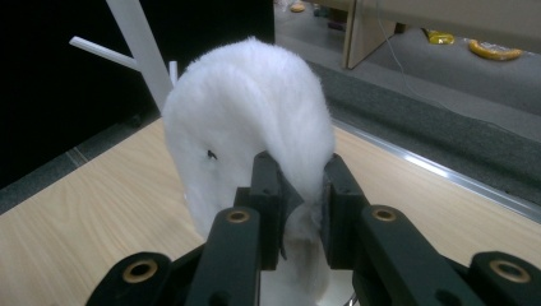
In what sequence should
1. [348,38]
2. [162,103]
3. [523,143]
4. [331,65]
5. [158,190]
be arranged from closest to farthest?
[162,103] → [158,190] → [523,143] → [348,38] → [331,65]

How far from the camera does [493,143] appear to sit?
124.2 centimetres

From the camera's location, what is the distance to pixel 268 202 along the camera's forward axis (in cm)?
7.6

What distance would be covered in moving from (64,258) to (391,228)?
0.387 metres

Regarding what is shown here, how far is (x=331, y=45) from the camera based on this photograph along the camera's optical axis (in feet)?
6.417

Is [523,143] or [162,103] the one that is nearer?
[162,103]

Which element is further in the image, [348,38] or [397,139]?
[348,38]

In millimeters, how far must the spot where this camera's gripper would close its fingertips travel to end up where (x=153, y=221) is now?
293

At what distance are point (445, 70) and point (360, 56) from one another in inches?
19.82

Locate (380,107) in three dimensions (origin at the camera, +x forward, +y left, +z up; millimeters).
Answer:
(1466, -588, 240)

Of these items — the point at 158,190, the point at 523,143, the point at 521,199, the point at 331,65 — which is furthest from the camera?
the point at 331,65

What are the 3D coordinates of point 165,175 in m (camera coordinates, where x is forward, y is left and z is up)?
(0.397, 0.150, -0.032)

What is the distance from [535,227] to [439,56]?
1777mm

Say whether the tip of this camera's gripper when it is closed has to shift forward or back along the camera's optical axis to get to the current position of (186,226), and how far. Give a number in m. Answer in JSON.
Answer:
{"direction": "forward", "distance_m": 0.228}

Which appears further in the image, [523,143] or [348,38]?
[348,38]

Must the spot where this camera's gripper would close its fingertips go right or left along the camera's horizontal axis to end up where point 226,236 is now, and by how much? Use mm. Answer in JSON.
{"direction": "left", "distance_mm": 19}

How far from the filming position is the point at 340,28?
2.096 meters

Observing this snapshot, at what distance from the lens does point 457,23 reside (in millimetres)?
1217

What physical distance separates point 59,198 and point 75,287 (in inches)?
5.67

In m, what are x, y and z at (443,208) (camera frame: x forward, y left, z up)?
(0.330, -0.208, -0.067)

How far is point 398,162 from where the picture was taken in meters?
0.383

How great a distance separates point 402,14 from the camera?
134.1 cm

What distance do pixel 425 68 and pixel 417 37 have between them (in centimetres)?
40.1

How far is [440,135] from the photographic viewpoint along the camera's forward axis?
130.1 centimetres

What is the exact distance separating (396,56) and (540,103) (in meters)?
0.772

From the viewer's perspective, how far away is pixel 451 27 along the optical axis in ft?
4.076

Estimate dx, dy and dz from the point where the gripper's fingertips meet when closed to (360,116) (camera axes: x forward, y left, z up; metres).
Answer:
(1.324, -0.460, 0.195)
